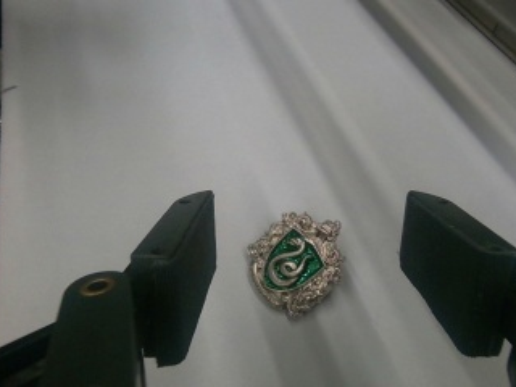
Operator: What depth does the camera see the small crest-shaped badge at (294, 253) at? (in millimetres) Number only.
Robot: 129
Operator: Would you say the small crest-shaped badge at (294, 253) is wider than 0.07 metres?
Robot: nope
